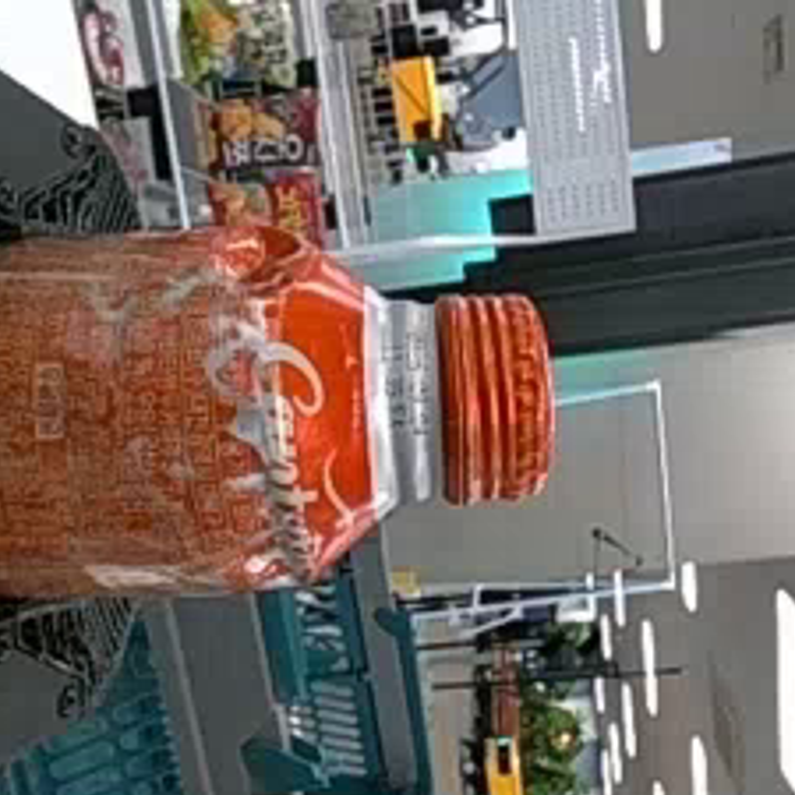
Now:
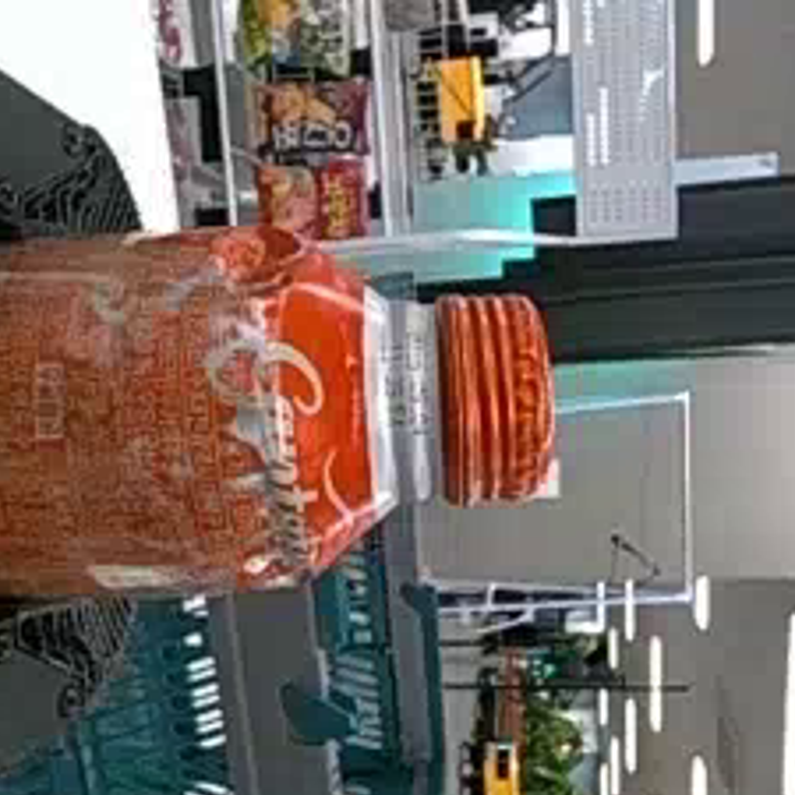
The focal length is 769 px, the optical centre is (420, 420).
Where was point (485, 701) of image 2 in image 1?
[482, 697]
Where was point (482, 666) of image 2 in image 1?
[476, 664]
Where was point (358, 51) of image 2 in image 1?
[304, 61]
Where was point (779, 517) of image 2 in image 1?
[756, 498]
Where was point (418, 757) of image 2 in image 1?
[405, 779]
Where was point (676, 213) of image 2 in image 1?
[633, 206]
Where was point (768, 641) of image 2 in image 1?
[757, 619]
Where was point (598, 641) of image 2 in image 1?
[591, 629]
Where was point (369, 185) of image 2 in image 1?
[323, 196]
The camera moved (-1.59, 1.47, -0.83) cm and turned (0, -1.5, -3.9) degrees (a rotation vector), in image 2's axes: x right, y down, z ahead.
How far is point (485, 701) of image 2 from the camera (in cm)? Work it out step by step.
In image 1: (482, 697)
Lens distortion: small
Corrected for the turn = (482, 697) rotated by (0, 1.5, 3.9) degrees = (483, 702)
Shift in x = 483 - 485 = -2 px, too small to triangulate
Depth ≈ 805.6 cm
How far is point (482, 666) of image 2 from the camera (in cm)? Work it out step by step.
In image 1: (476, 664)
Lens distortion: small
Corrected for the turn = (476, 664) rotated by (0, 1.5, 3.9) degrees = (479, 668)
Shift in x = 479 - 482 = -3 px, too small to triangulate
Depth ≈ 800.1 cm
